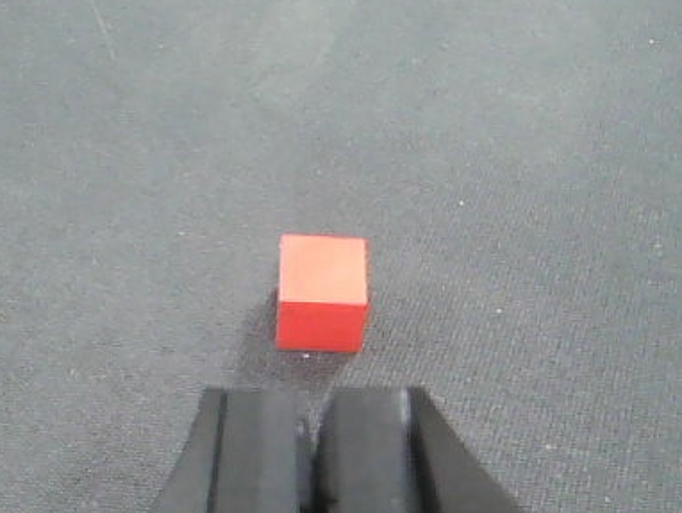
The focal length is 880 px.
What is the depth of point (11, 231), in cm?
40.5
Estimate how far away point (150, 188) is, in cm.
42.7
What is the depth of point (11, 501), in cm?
32.0
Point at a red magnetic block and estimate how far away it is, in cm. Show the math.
Location: (322, 294)
Endpoints: (320, 350), (325, 234)
Apparent size = sqrt((325 - 320)^2 + (350 - 234)^2) = 116 px
Actual size ≈ 4.8 cm
Distance from the camera = focal length * actual size / apparent size = 880 * 4.8 / 116 = 36.4 cm
